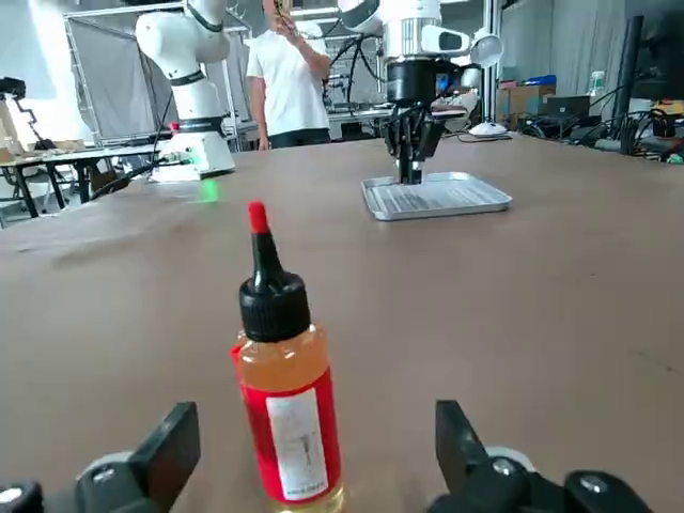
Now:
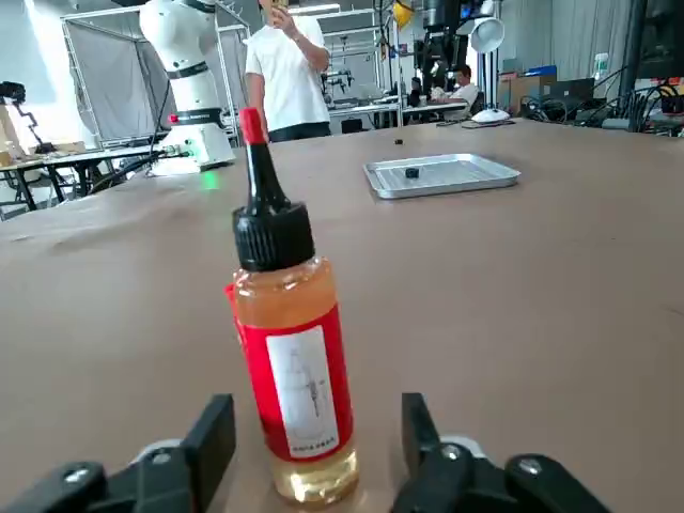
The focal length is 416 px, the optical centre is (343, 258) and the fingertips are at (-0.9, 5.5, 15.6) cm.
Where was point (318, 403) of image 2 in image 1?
[310, 455]
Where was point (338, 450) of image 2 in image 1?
[327, 493]
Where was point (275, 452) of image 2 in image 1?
[271, 495]
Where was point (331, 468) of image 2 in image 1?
[320, 505]
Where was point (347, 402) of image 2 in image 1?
[336, 447]
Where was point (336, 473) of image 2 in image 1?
[324, 508]
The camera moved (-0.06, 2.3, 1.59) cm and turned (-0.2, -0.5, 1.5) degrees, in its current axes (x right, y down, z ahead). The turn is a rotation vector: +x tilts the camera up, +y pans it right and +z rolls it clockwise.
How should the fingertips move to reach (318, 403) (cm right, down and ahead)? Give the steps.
In image 1: (310, 455)
Lens distortion: small
Corrected for the turn = (310, 455) rotated by (0.2, 0.5, -1.5) degrees = (319, 454)
Parallax in y = 454 - 403 = 51 px
Pixels from centre = 454 - 258 = 196 px
Depth = (focal length * move down - pixels from centre * move ahead) / parallax = (416 * 2.3 - 196 * 1.59) / 51 = (956.8 - 311.64) / 51 = 645.16 / 51 = 12.7 cm
Right of the camera = (x - centre x) * depth / focal length = (318 - 343) * 12.7 / 416 = -0.8 cm
Down from the camera = (y - centre y) * depth / focal length = (403 - 258) * 12.7 / 416 = 4.4 cm
From the fingertips = (right, down, depth) - fingertips = (-0.8, 4.4, 12.7) - (-0.9, 5.5, 15.6) = (0.1, -1.1, -2.9) cm
Between the fingers? maybe
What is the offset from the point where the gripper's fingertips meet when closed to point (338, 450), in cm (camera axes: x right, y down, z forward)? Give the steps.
In image 1: (327, 493)
Lens distortion: small
Corrected for the turn = (327, 493) rotated by (0.2, 0.5, -1.5) degrees = (337, 491)
Parallax in y = 491 - 450 = 41 px
Pixels from centre = 491 - 258 = 233 px
Depth = (focal length * move down - pixels from centre * move ahead) / parallax = (416 * 2.3 - 233 * 1.59) / 41 = (956.8 - 370.47) / 41 = 586.33 / 41 = 14.3 cm
Right of the camera = (x - centre x) * depth / focal length = (338 - 343) * 14.3 / 416 = -0.2 cm
Down from the camera = (y - centre y) * depth / focal length = (450 - 258) * 14.3 / 416 = 6.6 cm
From the fingertips = (right, down, depth) - fingertips = (-0.2, 6.6, 14.3) - (-0.9, 5.5, 15.6) = (0.7, 1.1, -1.3) cm
Between the fingers? maybe
